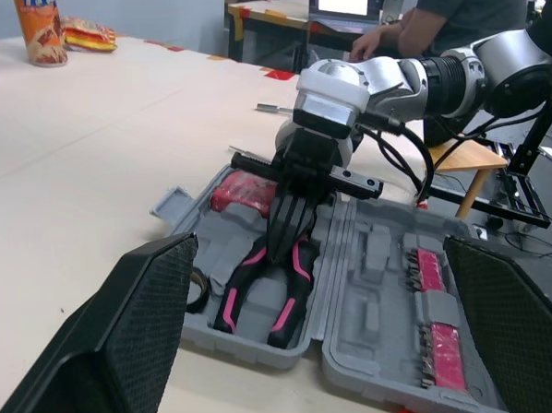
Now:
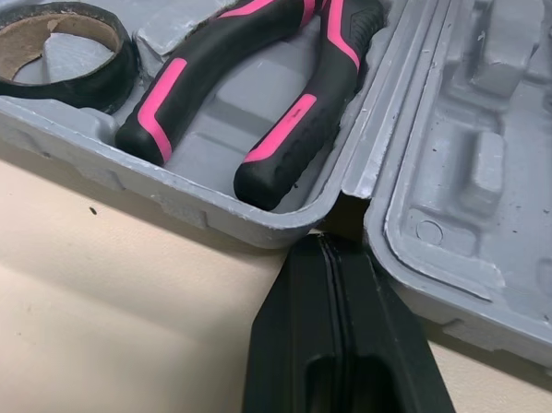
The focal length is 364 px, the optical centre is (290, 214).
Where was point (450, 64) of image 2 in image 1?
[350, 271]
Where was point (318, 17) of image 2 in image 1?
[287, 248]
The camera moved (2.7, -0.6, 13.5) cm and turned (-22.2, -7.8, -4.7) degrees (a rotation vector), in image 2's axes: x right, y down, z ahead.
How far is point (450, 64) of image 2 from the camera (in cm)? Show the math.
Same point in image 1: (350, 271)
Lens distortion: small
Without the rotation = (350, 271) rotated by (22.2, 7.8, 4.7) degrees = (405, 135)
Disparity in y = 135 − 64 = 71 px
Pixels from centre = 135 − 214 = -79 px
Depth = (focal length × move down − pixels from centre × move ahead) / disparity = (364 × (-0.6) − (-79) × 13.5) / 71 = (-218.4 − (-1066.5)) / 71 = 848.1 / 71 = 11.9 cm
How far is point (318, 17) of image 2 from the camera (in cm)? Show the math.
Same point in image 1: (287, 248)
Lens distortion: small
Without the rotation = (287, 248) rotated by (22.2, 7.8, 4.7) degrees = (341, 105)
Disparity in y = 105 − 17 = 88 px
Pixels from centre = 105 − 214 = -109 px
Depth = (focal length × move down − pixels from centre × move ahead) / disparity = (364 × (-0.6) − (-109) × 13.5) / 88 = (-218.4 − (-1471.5)) / 88 = 1253.1 / 88 = 14.2 cm
